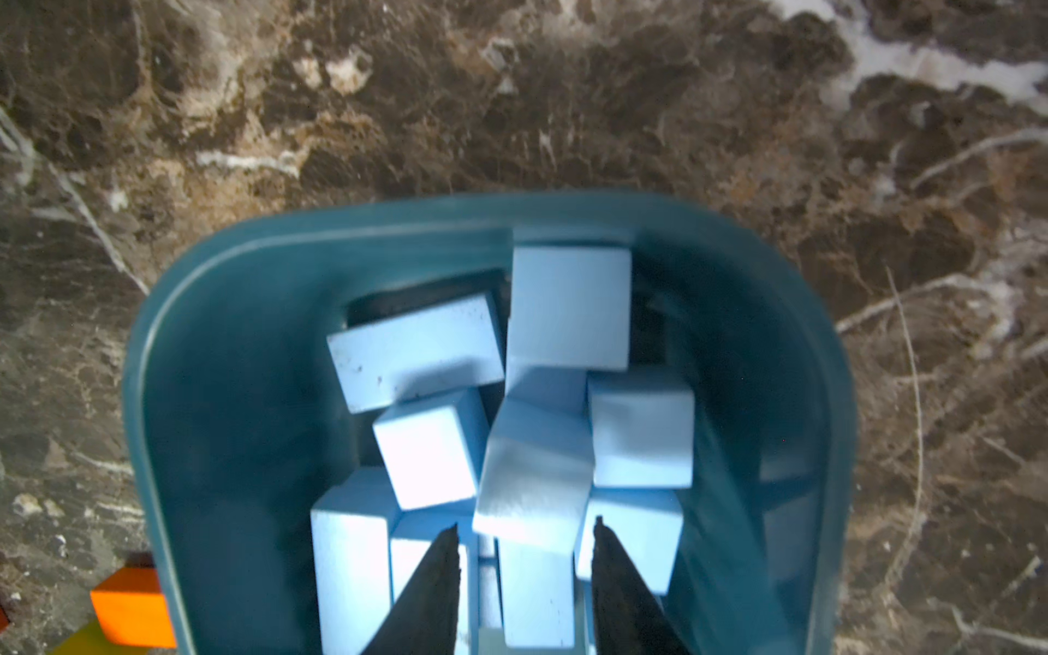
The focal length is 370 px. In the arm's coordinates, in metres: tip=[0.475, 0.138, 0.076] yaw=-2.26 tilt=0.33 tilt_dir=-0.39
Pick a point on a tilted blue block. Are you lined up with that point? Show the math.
Tilted blue block: at (534, 489)
Spot straight below the gripper: (525, 516)
Error right in the image ≈ 0.002 m
Error up in the image ≈ 0.008 m
Image right, in the arm's axes = (cos(yaw), sin(yaw)) = (cos(-2.26), sin(-2.26)) = (-0.636, -0.772)
Image up, in the arm's axes = (-sin(yaw), cos(yaw)) = (0.772, -0.636)
Move = error right × image right + error up × image up = 0.002 × (-0.636, -0.772) + 0.008 × (0.772, -0.636) = (0.005, -0.007) m
Target = tip + move = (0.475, 0.138) + (0.005, -0.007) = (0.480, 0.131) m
Distance to move = √(0.005² + (-0.007)²) = 0.009 m
Lined up (within 0.02 m)? 0.009 < 0.02, so yes
